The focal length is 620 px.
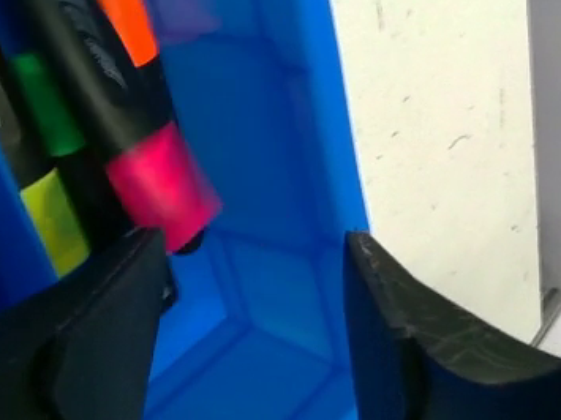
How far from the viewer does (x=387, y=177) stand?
0.361m

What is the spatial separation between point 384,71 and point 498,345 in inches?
10.92

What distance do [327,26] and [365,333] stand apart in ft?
0.340

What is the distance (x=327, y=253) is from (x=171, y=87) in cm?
8.1

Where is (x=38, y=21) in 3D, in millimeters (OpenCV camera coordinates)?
(-68, -53, 171)

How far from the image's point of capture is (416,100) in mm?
369

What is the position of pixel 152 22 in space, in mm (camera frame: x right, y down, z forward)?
(-44, -64, 208)

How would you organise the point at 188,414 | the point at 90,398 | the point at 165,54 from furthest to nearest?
1. the point at 188,414
2. the point at 165,54
3. the point at 90,398

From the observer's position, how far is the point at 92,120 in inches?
7.27

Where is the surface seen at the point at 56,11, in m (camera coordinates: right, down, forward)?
(-0.063, -0.056, 0.171)

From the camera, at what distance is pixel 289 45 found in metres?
0.171

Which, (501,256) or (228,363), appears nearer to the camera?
(228,363)

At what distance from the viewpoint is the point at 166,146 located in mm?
199

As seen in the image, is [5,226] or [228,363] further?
[228,363]

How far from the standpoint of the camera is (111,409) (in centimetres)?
9.8

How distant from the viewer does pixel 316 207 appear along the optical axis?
0.204 meters

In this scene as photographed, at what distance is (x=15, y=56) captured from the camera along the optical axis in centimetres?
18.3

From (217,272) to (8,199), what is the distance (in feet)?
0.435

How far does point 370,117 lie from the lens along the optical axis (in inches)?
13.31

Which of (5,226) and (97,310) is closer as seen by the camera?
(97,310)

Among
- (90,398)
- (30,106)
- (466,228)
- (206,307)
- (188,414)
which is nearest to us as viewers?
(90,398)

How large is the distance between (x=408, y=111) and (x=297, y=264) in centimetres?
17.0

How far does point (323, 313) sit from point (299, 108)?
8.8 centimetres
